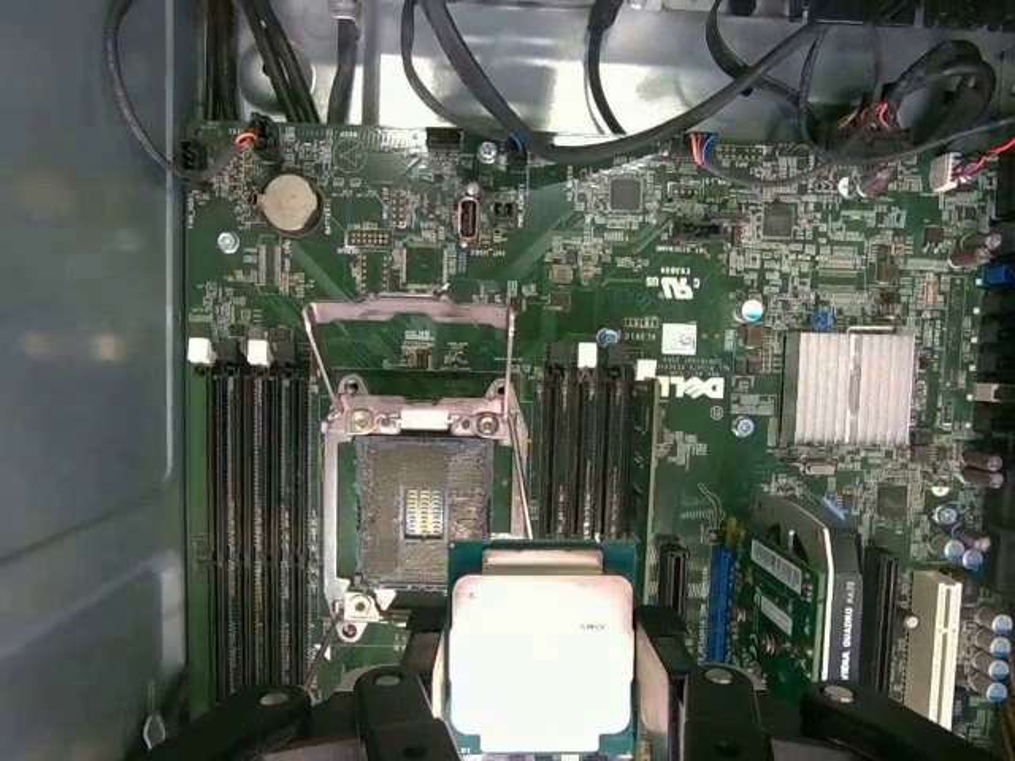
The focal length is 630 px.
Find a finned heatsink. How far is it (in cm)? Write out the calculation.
Location: (849, 389)
Edges: (785, 389), (911, 389)
Size in the image = 911 - 785 = 126 px
True size ~ 4.7 cm
Distance from the camera = focal length * true size / size in the image = 630 * 4.7 / 126 = 23.5 cm
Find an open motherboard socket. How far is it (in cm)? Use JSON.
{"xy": [421, 514], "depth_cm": 23.8}
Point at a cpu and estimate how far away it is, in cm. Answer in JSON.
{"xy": [540, 657], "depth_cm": 14.1}
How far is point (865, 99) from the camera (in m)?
0.23
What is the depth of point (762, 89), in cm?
24.7
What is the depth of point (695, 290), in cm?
24.0
